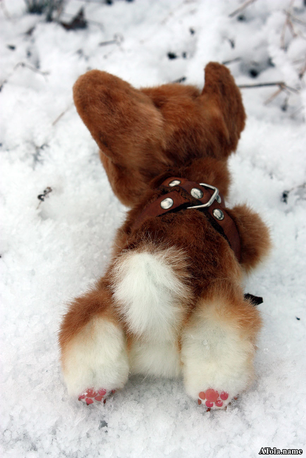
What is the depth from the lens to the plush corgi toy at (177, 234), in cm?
43.2
